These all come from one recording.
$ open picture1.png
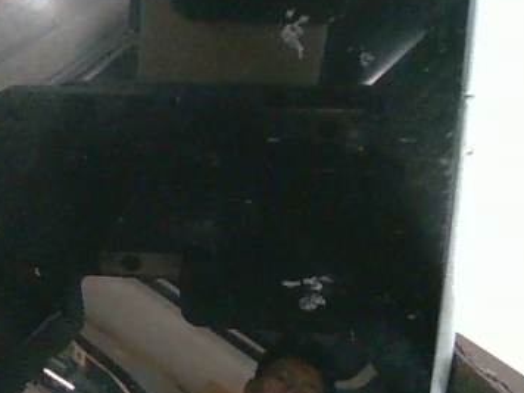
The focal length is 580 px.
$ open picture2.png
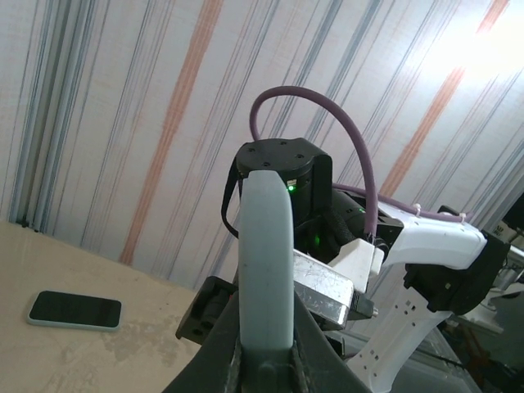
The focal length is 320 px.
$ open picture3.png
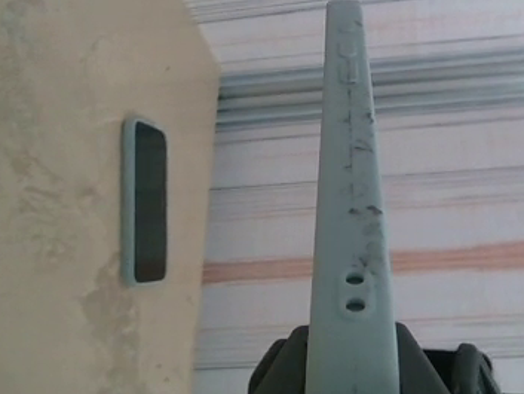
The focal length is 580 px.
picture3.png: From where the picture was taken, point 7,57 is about three hundred ninety-three millimetres away.
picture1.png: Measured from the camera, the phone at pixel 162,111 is seventy-three millimetres away.
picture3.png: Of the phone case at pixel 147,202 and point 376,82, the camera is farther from point 376,82.
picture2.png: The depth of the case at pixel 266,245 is sixty-five millimetres.
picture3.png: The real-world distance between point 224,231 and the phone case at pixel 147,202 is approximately two hundred fifty-three millimetres.
